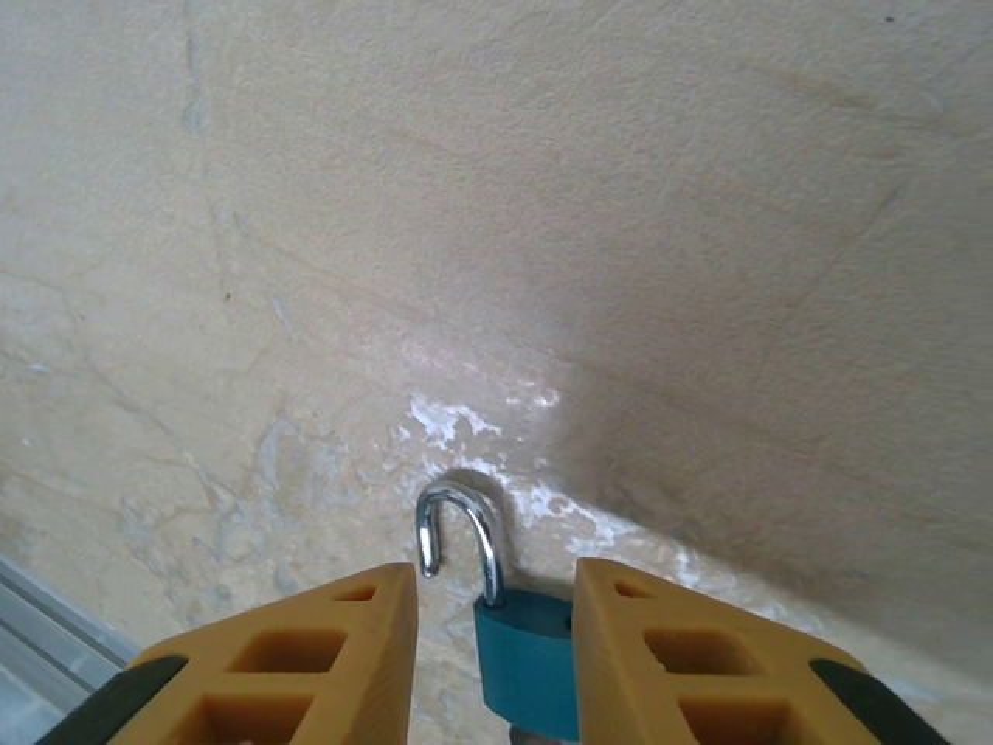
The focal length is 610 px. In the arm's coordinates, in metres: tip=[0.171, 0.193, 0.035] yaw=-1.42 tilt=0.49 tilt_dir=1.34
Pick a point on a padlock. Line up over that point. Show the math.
Padlock: pixel (525, 660)
Going straight down, the gripper lands at: (562, 527)
Offset right in the image: about -0.004 m
Offset up in the image: about -0.027 m
Image right, in the arm's axes = (cos(yaw), sin(yaw)) = (cos(-1.42), sin(-1.42)) = (0.150, -0.989)
Image up, in the arm's axes = (-sin(yaw), cos(yaw)) = (0.989, 0.150)
Move = offset right * image right + offset up * image up = -0.004 * (0.150, -0.989) + (-0.027) * (0.989, 0.150) = (-0.027, 0.000) m
New position = tip + move = (0.171, 0.193) + (-0.027, 0.000) = (0.144, 0.193) m
Distance to move = sqrt((-0.027)^2 + 0.000^2) = 0.027 m
Already lined up (within 0.02 m)? 0.027 >= 0.02, so no
